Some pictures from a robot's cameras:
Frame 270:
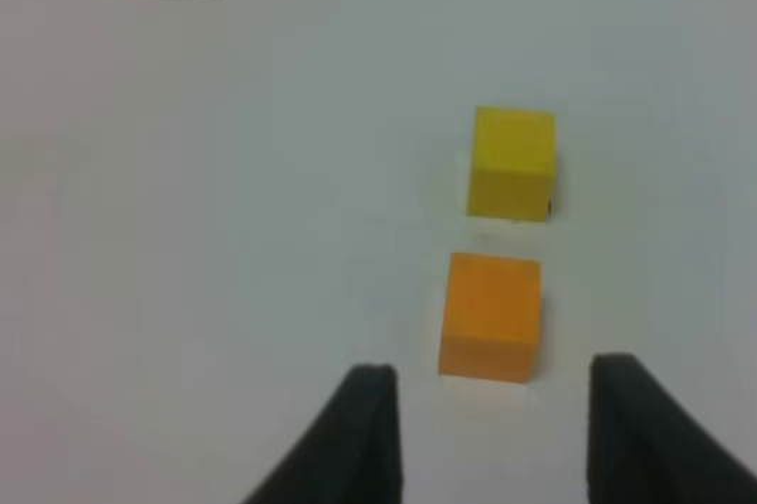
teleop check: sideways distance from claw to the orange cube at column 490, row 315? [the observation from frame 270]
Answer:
Right by 17 millimeters
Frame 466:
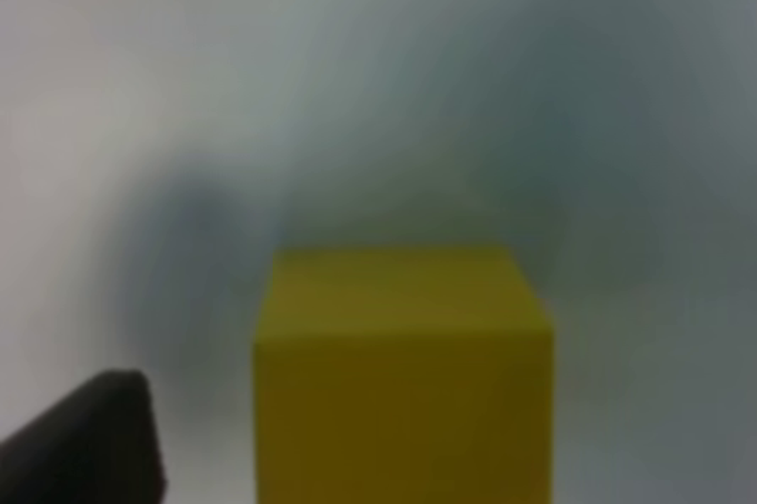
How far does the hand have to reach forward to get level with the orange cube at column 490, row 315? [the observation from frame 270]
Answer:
204 millimeters
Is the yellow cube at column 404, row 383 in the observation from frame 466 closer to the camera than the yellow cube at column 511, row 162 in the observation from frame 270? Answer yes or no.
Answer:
Yes
